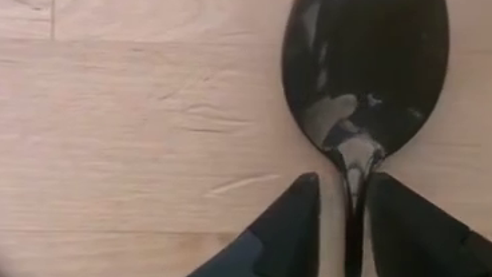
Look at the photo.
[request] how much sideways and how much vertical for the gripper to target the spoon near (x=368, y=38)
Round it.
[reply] right by 0 cm / up by 4 cm
